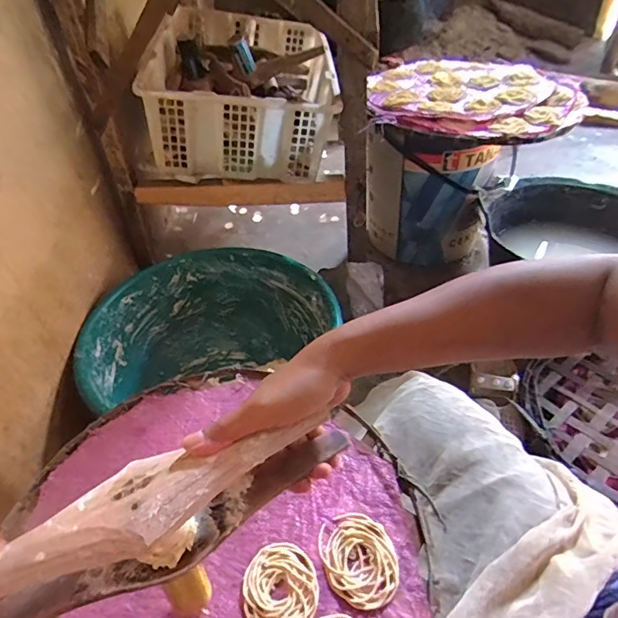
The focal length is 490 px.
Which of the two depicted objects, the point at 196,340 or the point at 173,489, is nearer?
the point at 173,489

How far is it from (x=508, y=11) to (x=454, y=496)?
2.569 m

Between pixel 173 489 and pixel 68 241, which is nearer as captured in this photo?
pixel 173 489

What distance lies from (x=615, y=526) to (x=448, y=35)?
99.65 inches

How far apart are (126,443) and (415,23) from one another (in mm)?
2227

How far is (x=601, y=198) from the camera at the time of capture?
45.38 inches

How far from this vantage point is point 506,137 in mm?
813

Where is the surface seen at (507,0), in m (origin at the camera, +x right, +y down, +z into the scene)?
(0.947, -1.473, 2.329)

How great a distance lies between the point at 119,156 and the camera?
949 millimetres

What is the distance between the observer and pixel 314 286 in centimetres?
91.4

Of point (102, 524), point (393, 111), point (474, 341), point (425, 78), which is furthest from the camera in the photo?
point (425, 78)

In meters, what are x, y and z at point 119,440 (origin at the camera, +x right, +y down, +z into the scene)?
(-0.217, 0.150, 0.555)

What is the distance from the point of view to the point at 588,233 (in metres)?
1.208

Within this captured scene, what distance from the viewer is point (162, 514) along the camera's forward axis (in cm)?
32.4

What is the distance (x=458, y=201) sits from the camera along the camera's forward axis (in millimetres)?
1064

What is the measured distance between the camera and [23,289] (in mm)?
689

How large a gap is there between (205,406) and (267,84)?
2.749 feet

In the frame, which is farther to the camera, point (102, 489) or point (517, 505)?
point (517, 505)

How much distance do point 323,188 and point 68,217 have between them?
0.479 metres

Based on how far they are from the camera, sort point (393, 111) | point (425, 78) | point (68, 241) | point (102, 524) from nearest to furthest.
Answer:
point (102, 524), point (68, 241), point (393, 111), point (425, 78)

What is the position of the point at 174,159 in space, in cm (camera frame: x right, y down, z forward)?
(-25.8, -28.7, 92.8)

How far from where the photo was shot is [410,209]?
3.582 feet

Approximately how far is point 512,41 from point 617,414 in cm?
216.2
